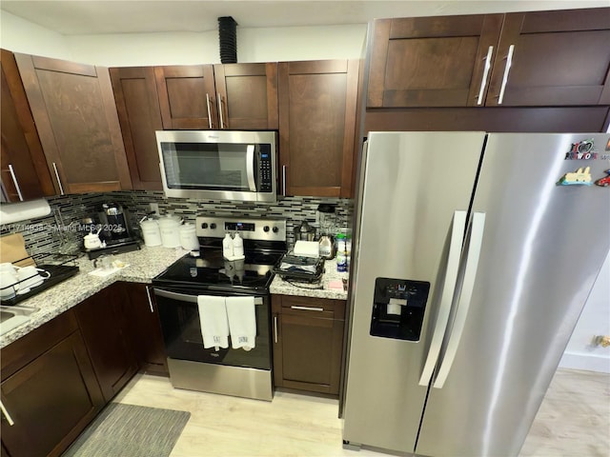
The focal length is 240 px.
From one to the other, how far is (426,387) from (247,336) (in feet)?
3.34

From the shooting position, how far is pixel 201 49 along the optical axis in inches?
69.7

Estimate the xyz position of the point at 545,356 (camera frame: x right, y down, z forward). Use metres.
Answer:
(1.11, 0.59, 1.12)

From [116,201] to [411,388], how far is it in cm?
264

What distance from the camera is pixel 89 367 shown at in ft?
4.82

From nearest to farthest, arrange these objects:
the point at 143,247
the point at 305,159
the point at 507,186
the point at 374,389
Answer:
the point at 507,186
the point at 374,389
the point at 305,159
the point at 143,247

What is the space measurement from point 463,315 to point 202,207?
6.42ft

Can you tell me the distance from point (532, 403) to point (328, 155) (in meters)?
1.67

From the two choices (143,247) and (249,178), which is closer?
(249,178)

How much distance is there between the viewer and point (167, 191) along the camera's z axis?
1652 millimetres

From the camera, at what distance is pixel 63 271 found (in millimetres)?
1498

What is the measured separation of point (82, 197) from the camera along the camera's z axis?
6.42ft

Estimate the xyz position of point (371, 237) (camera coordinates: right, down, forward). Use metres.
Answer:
(0.29, 0.04, 1.05)

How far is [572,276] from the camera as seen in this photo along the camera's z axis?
1004mm

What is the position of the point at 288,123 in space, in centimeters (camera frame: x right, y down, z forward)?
(-10, -65, 150)

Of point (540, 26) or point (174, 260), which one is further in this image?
point (174, 260)

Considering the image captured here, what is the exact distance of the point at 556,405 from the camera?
1748mm

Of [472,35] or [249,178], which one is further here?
[249,178]

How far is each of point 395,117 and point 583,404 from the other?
2.45 m

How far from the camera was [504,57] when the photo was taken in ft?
3.48

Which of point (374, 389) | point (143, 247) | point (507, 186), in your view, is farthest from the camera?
point (143, 247)

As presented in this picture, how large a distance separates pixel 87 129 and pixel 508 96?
2.34 meters

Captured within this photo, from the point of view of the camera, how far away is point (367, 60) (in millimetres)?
1108
